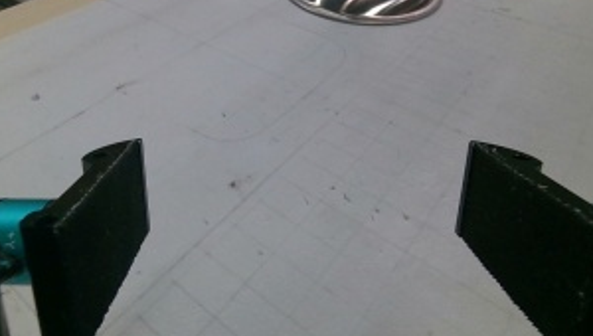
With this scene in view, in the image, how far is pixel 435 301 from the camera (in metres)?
0.19

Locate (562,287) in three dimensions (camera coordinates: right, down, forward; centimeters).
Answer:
(4.4, 2.0, 7.7)

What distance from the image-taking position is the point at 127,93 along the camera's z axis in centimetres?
27.7

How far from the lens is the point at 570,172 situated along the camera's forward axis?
9.91 inches

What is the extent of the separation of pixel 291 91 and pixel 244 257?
133mm

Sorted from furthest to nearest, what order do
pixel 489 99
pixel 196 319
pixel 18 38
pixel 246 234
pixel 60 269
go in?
1. pixel 18 38
2. pixel 489 99
3. pixel 246 234
4. pixel 196 319
5. pixel 60 269

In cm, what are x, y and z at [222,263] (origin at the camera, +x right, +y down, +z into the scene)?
(-3.4, 4.3, 19.3)

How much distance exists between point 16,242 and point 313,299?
0.437ft

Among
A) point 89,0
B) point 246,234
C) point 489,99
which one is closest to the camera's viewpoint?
point 246,234

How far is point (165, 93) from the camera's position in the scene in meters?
0.28

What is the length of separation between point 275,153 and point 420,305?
109 millimetres

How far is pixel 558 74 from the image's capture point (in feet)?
1.08

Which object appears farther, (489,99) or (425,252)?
(489,99)

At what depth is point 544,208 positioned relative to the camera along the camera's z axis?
0.08 metres

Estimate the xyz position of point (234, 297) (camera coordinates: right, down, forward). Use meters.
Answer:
(-0.027, 0.054, 0.182)

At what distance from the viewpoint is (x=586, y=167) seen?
25.6 centimetres

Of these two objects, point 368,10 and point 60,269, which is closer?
point 60,269

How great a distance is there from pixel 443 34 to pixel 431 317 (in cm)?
26.0

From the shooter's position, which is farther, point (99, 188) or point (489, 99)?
point (489, 99)

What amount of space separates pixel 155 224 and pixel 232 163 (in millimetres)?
55

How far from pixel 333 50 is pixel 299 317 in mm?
220

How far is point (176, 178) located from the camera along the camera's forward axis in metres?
0.23

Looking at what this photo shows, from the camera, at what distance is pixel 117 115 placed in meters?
0.26
